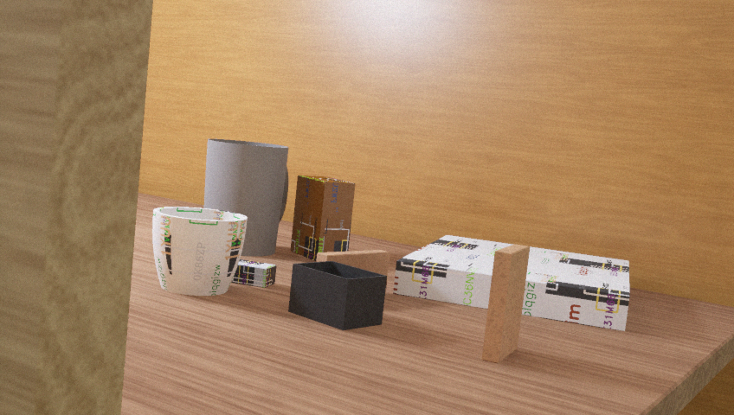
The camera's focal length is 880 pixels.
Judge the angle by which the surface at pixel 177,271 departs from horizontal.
76 deg.
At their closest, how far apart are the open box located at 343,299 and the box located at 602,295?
11 cm.
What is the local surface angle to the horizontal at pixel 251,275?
90 deg.
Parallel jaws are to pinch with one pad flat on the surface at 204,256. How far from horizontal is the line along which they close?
9 deg.
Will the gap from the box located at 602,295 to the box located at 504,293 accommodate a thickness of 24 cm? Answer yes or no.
No.
